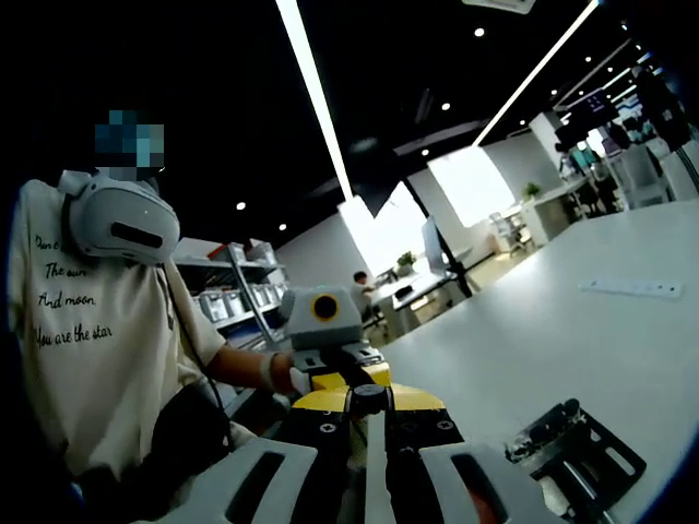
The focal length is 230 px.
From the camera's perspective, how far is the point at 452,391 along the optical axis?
380 mm

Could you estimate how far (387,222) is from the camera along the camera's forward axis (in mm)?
4602

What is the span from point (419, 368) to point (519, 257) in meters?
4.109

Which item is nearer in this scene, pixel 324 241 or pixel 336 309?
pixel 336 309

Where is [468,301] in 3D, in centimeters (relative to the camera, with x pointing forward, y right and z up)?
(82.1, 40.8, -9.4)

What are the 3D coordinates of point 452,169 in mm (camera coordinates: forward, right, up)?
(4557, 2063, 2441)

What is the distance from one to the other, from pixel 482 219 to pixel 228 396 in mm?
5247

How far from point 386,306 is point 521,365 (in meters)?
2.573

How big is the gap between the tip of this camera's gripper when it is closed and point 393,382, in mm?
472

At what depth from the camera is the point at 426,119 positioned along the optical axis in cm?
324.2

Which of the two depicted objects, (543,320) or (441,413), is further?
(543,320)

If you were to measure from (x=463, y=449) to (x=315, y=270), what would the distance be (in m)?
4.996

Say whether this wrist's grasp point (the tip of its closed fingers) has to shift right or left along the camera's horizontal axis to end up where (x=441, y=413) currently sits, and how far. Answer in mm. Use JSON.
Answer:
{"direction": "right", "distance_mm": 27}

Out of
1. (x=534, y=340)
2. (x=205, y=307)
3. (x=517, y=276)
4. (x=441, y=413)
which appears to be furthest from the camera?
(x=205, y=307)

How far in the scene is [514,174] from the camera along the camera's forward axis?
13.793 feet

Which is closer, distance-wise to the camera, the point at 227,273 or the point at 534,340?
the point at 534,340

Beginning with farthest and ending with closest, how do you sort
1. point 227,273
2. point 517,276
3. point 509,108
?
point 509,108 > point 227,273 > point 517,276

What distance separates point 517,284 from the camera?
0.668m

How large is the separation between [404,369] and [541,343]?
36.3 centimetres

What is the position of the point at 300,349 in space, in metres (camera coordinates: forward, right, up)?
(0.232, -0.064, -0.077)

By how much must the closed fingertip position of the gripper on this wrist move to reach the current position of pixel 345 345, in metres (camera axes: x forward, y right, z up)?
(0.112, -0.021, -0.010)

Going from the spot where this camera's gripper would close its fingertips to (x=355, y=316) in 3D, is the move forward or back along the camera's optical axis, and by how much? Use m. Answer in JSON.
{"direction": "forward", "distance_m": 0.118}

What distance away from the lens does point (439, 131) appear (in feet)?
11.714

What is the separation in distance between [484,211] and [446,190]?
0.975 meters

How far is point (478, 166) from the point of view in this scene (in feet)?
14.510

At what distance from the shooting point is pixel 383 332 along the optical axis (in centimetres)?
397.6

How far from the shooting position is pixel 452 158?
4547 mm
